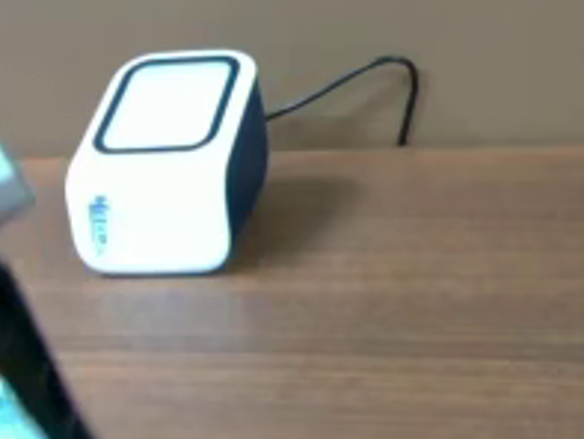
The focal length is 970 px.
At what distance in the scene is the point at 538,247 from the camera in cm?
49.7

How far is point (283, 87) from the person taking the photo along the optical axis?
65.7 cm

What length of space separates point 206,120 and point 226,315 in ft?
0.375

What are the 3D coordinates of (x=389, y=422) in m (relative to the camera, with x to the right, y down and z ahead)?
(0.042, 0.083, 0.400)

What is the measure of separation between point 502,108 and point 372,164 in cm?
9.3

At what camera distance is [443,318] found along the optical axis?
0.457 m

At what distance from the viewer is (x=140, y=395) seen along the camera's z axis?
1.473ft

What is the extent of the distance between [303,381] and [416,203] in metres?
0.167

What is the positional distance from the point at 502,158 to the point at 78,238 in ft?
0.842

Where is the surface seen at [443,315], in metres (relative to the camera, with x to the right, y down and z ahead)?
(0.074, 0.046, 0.460)

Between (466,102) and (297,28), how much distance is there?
0.396ft

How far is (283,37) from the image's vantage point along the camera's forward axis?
63.9 centimetres

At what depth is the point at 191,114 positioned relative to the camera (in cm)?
55.1

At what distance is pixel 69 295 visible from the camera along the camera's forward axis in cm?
54.3

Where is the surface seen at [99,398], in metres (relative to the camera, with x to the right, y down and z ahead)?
(-0.083, 0.079, 0.452)

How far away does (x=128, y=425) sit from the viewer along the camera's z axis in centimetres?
43.3

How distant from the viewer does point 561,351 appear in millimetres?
416
